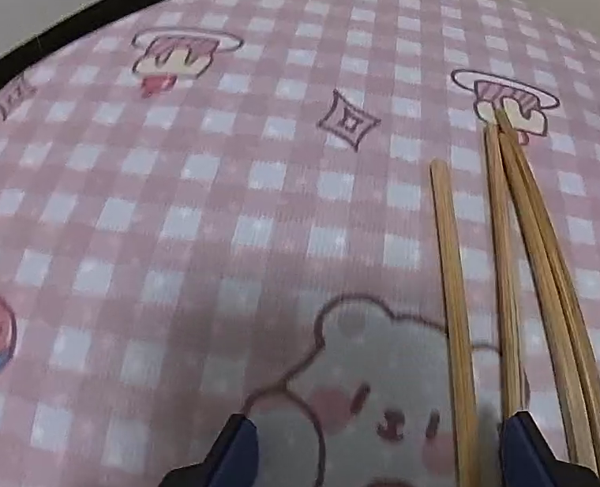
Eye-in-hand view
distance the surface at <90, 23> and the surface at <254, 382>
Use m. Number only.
1.56
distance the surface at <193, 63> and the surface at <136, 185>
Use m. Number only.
0.07
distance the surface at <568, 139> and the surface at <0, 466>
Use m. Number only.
0.25
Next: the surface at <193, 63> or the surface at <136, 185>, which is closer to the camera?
surface at <136, 185>
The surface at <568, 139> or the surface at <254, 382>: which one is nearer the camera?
surface at <254, 382>
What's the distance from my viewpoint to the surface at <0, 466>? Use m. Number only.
0.11
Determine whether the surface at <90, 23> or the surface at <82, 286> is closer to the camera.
surface at <82, 286>
